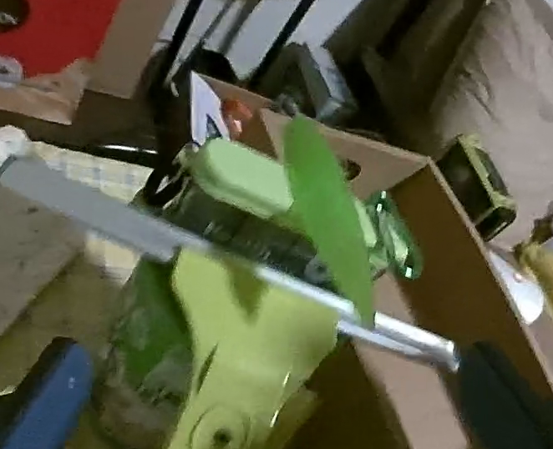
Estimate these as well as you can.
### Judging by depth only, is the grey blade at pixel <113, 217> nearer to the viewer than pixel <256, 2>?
yes

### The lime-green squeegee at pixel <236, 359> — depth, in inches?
The depth is 7.3 inches.

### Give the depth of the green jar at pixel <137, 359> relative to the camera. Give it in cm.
It's 22.1 centimeters away.

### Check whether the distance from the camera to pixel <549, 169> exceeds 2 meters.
no

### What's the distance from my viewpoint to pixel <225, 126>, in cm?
It's 82.5 centimeters away.

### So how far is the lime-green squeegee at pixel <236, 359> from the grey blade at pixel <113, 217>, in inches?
About 2.9 inches apart.

